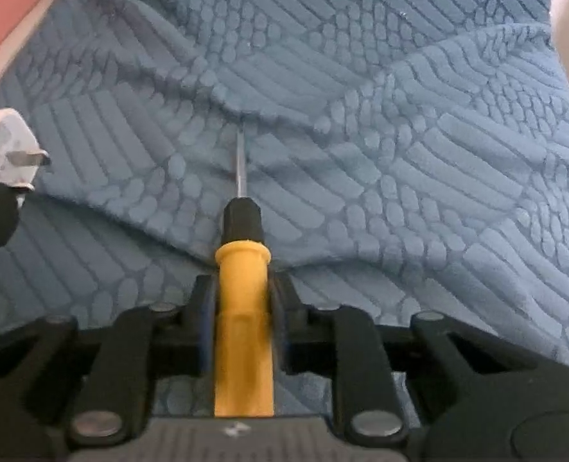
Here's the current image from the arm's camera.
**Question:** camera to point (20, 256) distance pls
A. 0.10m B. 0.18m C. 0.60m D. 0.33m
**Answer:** B

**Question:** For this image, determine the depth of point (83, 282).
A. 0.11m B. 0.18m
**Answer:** B

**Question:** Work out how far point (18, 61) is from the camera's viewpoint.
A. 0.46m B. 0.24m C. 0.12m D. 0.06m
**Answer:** B

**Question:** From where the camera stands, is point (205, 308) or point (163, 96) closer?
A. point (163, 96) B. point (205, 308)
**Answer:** B

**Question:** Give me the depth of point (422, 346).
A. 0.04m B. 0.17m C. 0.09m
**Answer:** C

